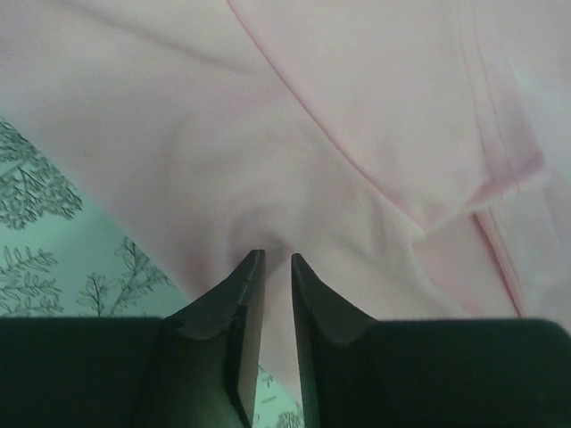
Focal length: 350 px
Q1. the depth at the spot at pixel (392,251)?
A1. 6.6 inches

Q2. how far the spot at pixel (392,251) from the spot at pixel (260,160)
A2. 3.0 inches

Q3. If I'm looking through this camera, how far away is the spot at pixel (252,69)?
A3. 5.3 inches

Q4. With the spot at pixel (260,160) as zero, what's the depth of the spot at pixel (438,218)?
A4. 1.1 inches

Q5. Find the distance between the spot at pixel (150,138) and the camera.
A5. 5.2 inches

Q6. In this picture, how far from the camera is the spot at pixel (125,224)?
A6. 5.6 inches

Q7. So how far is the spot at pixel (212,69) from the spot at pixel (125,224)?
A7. 2.8 inches

